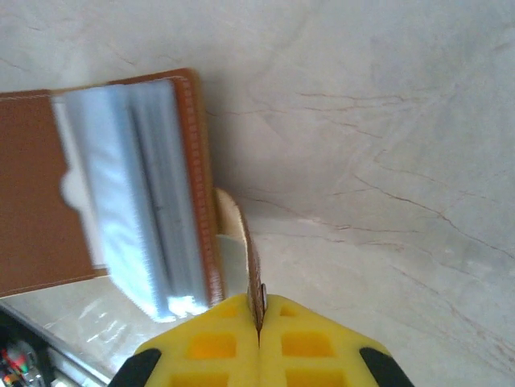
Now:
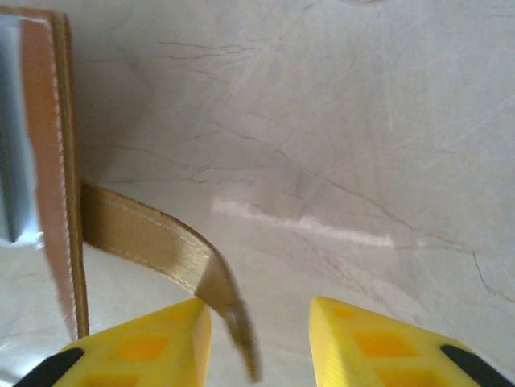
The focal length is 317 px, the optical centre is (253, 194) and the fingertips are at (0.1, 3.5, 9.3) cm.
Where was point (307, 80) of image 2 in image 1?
[492, 135]
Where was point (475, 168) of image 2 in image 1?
out of view
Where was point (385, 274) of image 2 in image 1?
out of view
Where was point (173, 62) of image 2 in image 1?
[315, 114]
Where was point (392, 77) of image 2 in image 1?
out of view
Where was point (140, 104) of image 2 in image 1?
[274, 156]
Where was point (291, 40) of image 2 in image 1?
[473, 88]
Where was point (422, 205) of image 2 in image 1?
out of view
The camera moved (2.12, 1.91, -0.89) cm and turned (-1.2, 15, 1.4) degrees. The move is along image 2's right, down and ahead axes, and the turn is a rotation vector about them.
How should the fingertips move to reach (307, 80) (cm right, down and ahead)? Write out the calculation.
Match in image 1: (492, 135)
Lens distortion: small
Corrected for the turn = (492, 135) rotated by (1.2, -15, -1.4) degrees = (380, 133)
Disparity in x = 380 - 307 = 73 px
Pixels from centre = 380 - 253 = 127 px
Depth = (focal length · move right - pixels from centre · move ahead) / disparity = (317 · 2.12 - 127 · (-0.89)) / 73 = (672.04 - (-113.03)) / 73 = 785.07 / 73 = 10.8 cm
Right of the camera = (x - centre x) · depth / focal length = (307 - 253) · 10.8 / 317 = 1.8 cm
Down from the camera = (y - centre y) · depth / focal length = (80 - 194) · 10.8 / 317 = -3.9 cm
Offset = (right, down, depth) - fingertips = (1.8, -3.9, 10.8) - (0.1, 3.5, 9.3) = (1.7, -7.4, 1.5) cm
Is that point where the fingertips would close? no
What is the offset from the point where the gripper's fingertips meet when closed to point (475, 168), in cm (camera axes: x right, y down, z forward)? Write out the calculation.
Match in image 1: out of view, so can't triangulate
Depth by eye ≈ 10.1 cm
Right of the camera = (x - centre x) · depth / focal length = (475 - 253) · 10.1 / 317 = 7.1 cm
Down from the camera = (y - centre y) · depth / focal length = (168 - 194) · 10.1 / 317 = -0.8 cm
Offset = (right, down, depth) - fingertips = (7.1, -0.8, 10.1) - (0.1, 3.5, 9.3) = (7.0, -4.3, 0.8) cm
Is that point where the fingertips would close? no
